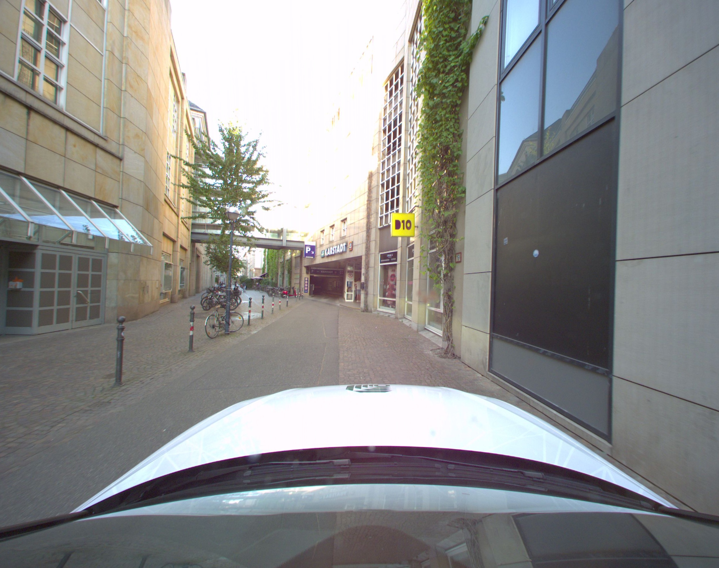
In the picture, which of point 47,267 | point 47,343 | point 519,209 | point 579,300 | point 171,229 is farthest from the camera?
point 171,229

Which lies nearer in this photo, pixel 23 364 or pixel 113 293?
pixel 23 364

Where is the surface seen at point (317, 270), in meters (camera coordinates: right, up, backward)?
(-5.09, 1.30, -29.01)

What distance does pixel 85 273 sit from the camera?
8.22 meters

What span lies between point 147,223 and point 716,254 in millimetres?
14308

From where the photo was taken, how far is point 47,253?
713 cm

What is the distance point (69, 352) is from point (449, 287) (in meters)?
8.26

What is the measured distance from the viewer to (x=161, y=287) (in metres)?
13.9

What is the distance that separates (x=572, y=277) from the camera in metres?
2.88

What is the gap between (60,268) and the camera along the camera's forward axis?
24.5 ft

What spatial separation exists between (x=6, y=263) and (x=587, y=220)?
12088mm

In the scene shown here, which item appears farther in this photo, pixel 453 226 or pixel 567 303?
pixel 453 226

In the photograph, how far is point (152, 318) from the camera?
34.4 ft

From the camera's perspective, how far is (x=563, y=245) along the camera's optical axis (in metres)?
3.00

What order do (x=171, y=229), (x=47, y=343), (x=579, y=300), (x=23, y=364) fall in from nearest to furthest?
(x=579, y=300) < (x=23, y=364) < (x=47, y=343) < (x=171, y=229)

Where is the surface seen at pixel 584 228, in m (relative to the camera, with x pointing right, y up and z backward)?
(2.23, 0.53, -2.72)

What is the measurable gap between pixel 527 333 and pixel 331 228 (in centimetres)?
1951

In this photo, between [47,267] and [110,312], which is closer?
[47,267]

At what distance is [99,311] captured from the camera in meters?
8.74

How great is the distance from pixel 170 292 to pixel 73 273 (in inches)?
380

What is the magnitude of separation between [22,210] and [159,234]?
7.59 meters

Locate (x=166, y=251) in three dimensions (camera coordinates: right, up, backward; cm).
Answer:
(-1128, 171, -1530)

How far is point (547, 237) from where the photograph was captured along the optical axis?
10.7 ft
